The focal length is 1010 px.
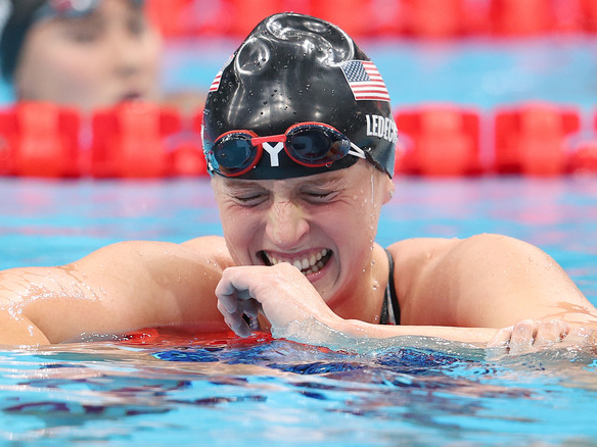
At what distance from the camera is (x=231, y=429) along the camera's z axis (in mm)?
2365

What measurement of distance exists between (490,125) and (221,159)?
8964 millimetres

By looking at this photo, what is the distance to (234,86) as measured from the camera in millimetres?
3404

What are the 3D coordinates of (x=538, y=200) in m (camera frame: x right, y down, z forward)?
(2.18, -0.21, 9.26)

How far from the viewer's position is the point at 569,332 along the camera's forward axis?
302cm

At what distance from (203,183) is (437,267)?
722 centimetres

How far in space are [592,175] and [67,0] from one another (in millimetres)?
6226

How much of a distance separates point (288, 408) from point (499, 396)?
58 centimetres

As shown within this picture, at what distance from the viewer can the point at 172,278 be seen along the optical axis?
12.2 feet

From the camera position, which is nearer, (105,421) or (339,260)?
(105,421)

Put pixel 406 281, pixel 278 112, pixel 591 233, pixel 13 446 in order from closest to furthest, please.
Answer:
pixel 13 446, pixel 278 112, pixel 406 281, pixel 591 233

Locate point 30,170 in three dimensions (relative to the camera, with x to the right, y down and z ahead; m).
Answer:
(-2.87, -0.56, 10.81)

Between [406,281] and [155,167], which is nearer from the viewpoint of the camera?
[406,281]

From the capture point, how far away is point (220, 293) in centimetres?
309

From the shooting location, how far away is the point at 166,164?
36.4 ft

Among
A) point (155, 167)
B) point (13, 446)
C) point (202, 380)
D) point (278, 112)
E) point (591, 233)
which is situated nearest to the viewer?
point (13, 446)

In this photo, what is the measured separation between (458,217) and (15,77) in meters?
6.55

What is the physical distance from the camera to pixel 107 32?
11.7 metres

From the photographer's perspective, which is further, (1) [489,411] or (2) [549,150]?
(2) [549,150]

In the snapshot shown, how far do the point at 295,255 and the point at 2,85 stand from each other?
10.2 m

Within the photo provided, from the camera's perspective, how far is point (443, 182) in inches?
430

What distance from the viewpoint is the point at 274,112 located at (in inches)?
130

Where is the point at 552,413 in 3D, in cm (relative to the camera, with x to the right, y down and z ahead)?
(64, 48, 255)
